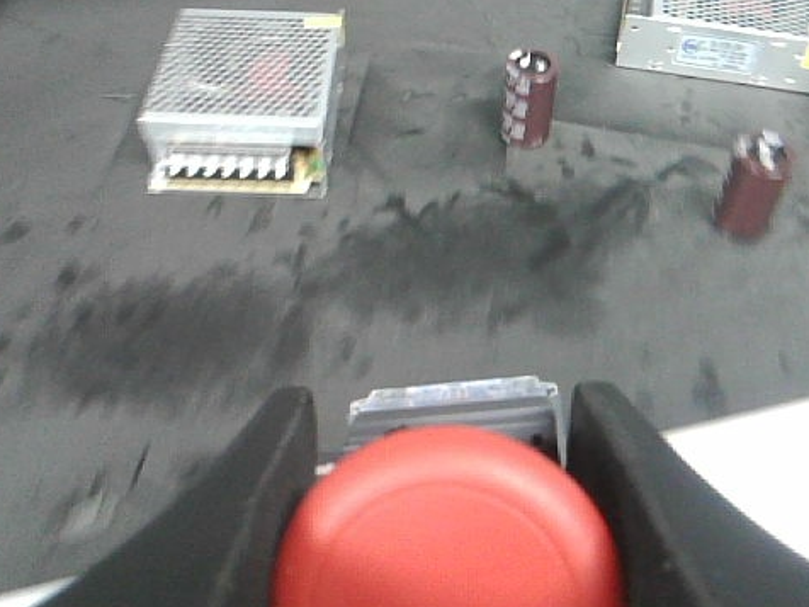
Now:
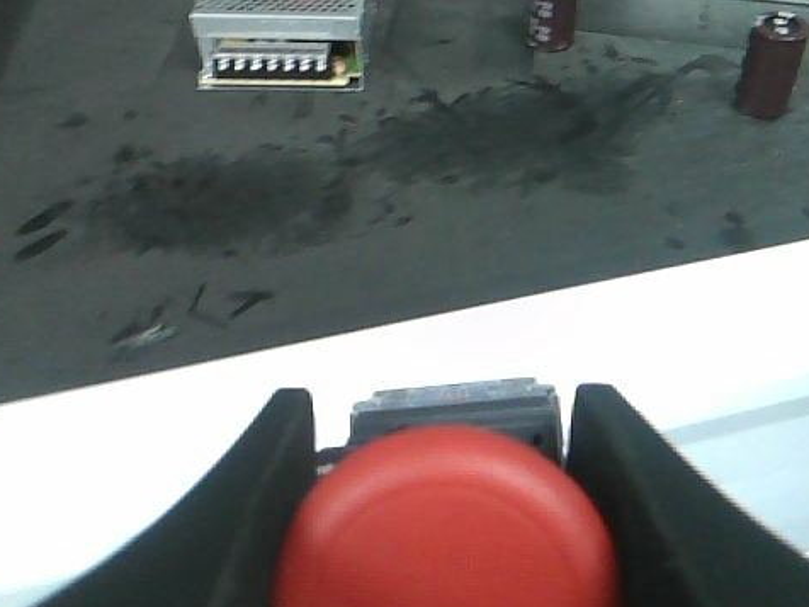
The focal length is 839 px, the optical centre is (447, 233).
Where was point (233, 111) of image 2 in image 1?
[186, 221]
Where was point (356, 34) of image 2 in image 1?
[318, 137]
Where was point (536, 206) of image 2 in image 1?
[502, 351]
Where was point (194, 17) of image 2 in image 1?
[146, 120]
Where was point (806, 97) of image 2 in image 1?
[789, 213]
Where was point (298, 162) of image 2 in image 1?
[253, 289]
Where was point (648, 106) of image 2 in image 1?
[624, 221]
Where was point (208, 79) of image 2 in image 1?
[159, 181]
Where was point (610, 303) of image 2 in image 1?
hidden
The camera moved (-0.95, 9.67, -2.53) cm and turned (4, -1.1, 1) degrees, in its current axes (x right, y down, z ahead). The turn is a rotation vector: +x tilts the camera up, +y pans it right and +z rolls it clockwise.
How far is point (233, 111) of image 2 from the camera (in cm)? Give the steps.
Match in image 1: (186, 221)
Lens distortion: small
Corrected for the turn = (186, 221) rotated by (-4, 1.1, -1) degrees = (204, 284)
Parallax in y = 284 - 111 = 173 px
Pixels from centre = 284 - 233 = 51 px
Depth = (focal length * move down - pixels from centre * move ahead) / parallax = (839 * 9.67 - 51 * (-2.53)) / 173 = (8113.13 - (-129.03)) / 173 = 8242.16 / 173 = 47.6 cm
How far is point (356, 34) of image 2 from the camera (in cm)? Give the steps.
Match in image 1: (318, 137)
Lens distortion: small
Corrected for the turn = (318, 137) rotated by (-4, 1.1, -1) degrees = (334, 198)
Parallax in y = 198 - 34 = 164 px
Pixels from centre = 198 - 233 = -35 px
Depth = (focal length * move down - pixels from centre * move ahead) / parallax = (839 * 9.67 - (-35) * (-2.53)) / 164 = (8113.13 - 88.55) / 164 = 8024.58 / 164 = 48.9 cm
